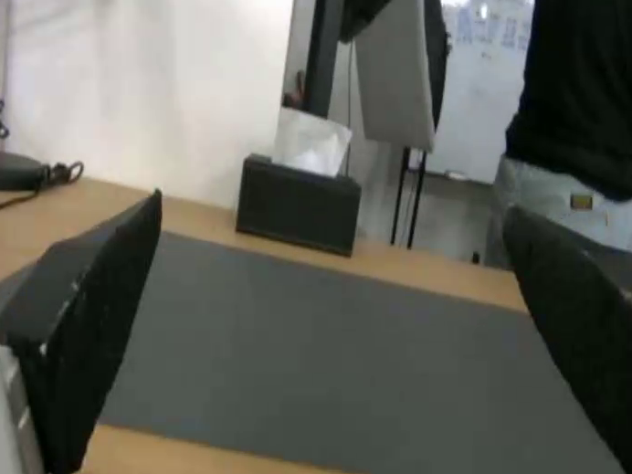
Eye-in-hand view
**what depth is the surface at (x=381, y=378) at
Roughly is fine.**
39 centimetres

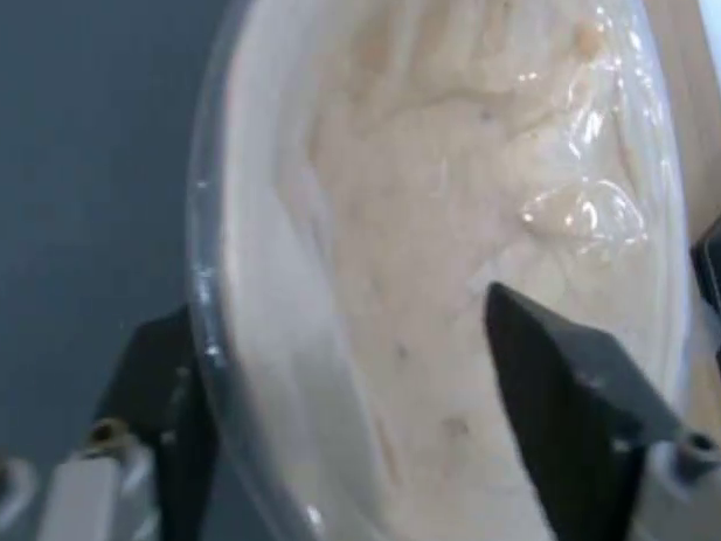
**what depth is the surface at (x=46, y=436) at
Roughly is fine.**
13 centimetres

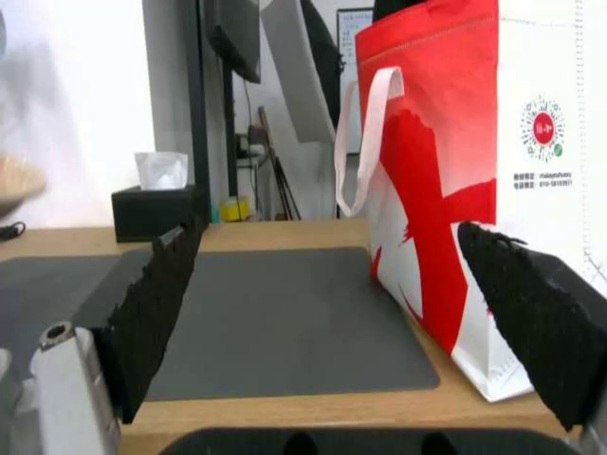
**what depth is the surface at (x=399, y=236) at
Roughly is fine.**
35 centimetres

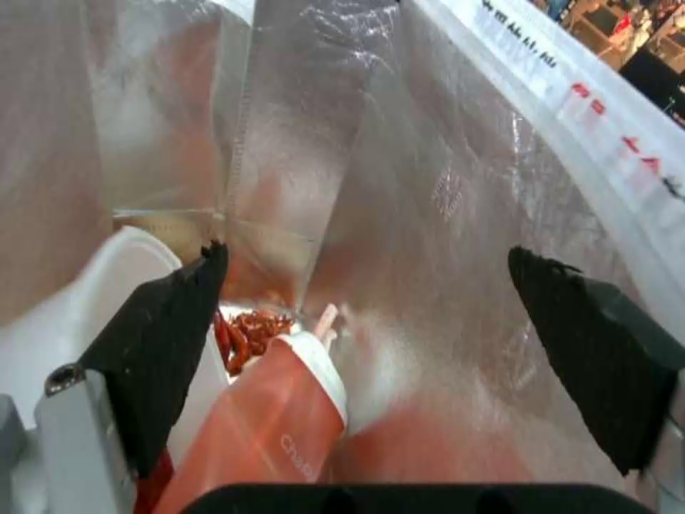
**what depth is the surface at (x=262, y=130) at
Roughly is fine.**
29 centimetres

